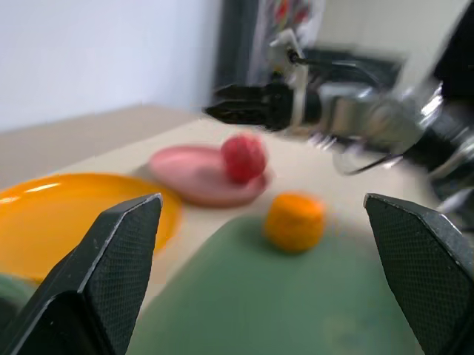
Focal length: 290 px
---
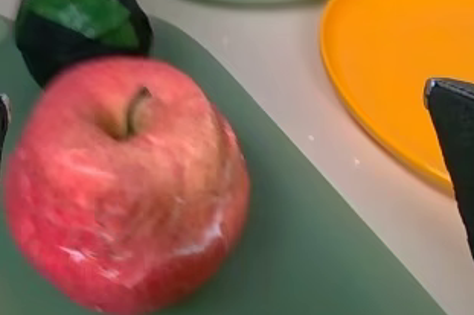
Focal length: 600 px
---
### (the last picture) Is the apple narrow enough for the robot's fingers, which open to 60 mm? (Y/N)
N.

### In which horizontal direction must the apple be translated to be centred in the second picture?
right

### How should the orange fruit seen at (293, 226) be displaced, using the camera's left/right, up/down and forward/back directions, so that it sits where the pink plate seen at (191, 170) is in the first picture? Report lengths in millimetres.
left: 136; up: 66; forward: 175

